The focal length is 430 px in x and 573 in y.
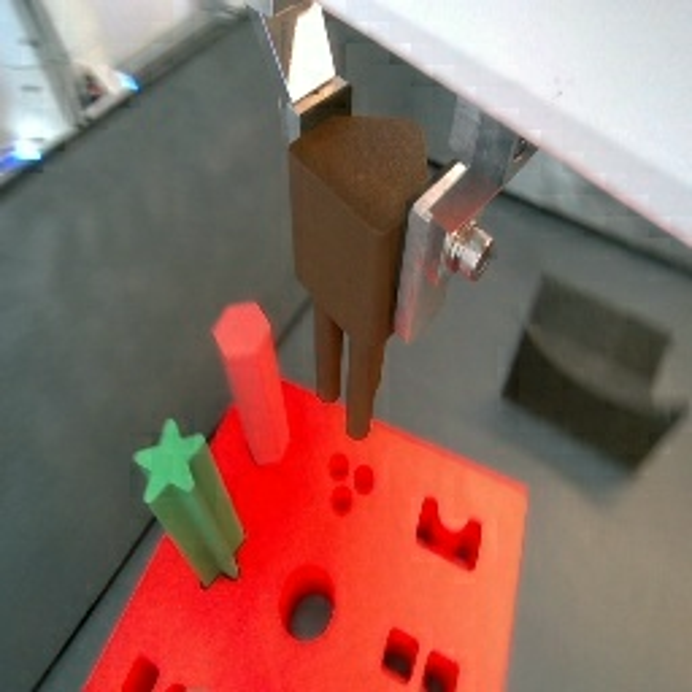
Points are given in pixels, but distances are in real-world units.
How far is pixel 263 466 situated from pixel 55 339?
172 millimetres

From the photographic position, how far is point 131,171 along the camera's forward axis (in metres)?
0.36

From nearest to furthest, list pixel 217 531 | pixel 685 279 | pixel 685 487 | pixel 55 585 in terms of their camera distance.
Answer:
pixel 217 531, pixel 55 585, pixel 685 487, pixel 685 279

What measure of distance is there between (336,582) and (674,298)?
0.43m

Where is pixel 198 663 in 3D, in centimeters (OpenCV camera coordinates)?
(-8.5, 14.4, 25.6)

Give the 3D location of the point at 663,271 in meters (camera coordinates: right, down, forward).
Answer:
(0.365, -0.065, 0.470)

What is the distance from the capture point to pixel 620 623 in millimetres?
303

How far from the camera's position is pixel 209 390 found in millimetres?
386

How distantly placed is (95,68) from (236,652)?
1.577 ft

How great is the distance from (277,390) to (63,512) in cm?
18.0

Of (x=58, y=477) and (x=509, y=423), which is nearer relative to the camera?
(x=58, y=477)

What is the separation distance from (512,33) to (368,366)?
0.319 ft

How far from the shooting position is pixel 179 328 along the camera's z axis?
0.37 metres

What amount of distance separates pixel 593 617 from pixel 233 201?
39.9 cm

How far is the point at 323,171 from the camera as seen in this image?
12.0 centimetres

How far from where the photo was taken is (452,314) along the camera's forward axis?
1.476 ft

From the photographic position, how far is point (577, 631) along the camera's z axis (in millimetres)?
301

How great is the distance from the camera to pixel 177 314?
372 mm

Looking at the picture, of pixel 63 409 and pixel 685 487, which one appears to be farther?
pixel 685 487

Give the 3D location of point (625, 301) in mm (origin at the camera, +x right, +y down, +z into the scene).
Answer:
(309, -39, 450)

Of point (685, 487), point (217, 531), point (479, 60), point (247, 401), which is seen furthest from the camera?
point (685, 487)

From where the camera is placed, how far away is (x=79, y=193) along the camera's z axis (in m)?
0.33

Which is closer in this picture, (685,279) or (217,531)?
(217,531)
